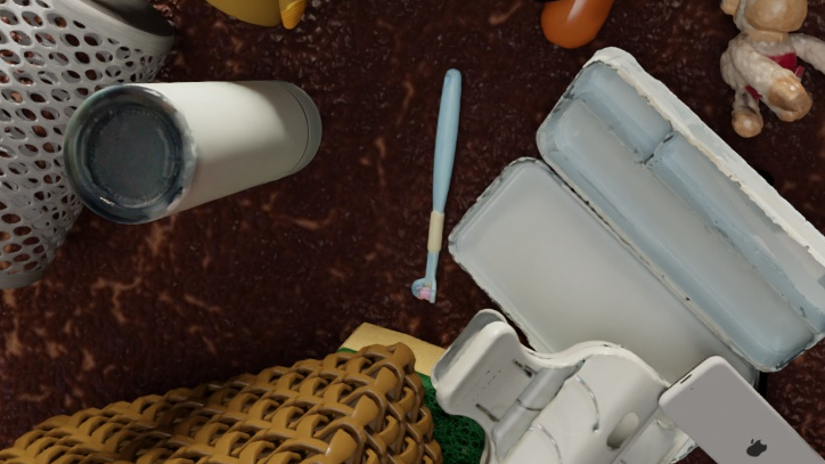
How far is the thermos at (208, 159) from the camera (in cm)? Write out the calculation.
Edges: (63, 156), (320, 143)
Actual span parallel to the image plane ≈ 14.5 cm
Span in pixels = √((320 - 63)² + (156 - 143)²) = 257 px
Focal length ≈ 1050 px
Distance = focal length × actual span / span in pixels = 1050 × 14.5 / 257 = 59.2 cm
